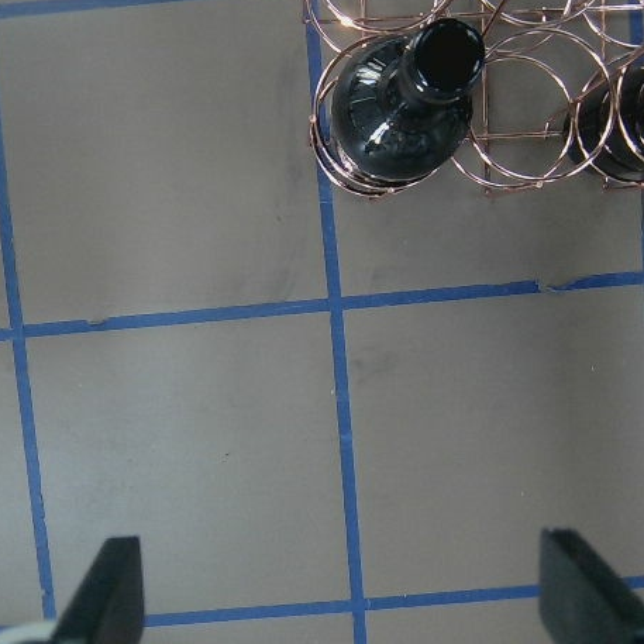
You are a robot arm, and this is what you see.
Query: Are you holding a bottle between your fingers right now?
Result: No, nothing is between them.
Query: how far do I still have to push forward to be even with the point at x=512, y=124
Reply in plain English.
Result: Moving straight along its axis, the tool tip reaches the level of the point at x=512, y=124 after 33.4 centimeters.
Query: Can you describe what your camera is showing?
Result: I'm looking down at a grey surface divided into a grid by blue lines. At the top right there is a copper-coloured wire rack holding dark bottles. Two dark, blurry gripper fingers show at the bottom corners.
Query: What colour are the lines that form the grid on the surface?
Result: They're blue.
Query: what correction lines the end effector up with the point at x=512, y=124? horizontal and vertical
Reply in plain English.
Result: Lining the jaws up with the point at x=512, y=124 requires a translation of 15.2 centimeters to the right and 16.2 centimeters up.
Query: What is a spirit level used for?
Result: It is used to check whether a surface is perfectly horizontal or vertical.
